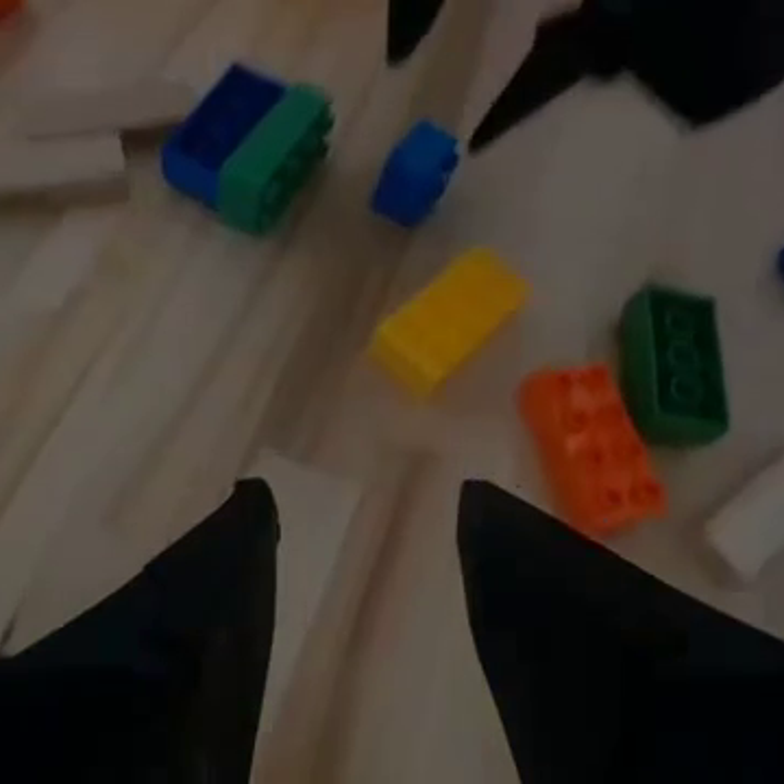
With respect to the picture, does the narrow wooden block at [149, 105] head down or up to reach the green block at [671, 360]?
down
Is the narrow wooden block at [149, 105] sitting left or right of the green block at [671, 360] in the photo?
left
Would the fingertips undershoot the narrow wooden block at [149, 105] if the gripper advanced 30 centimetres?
no
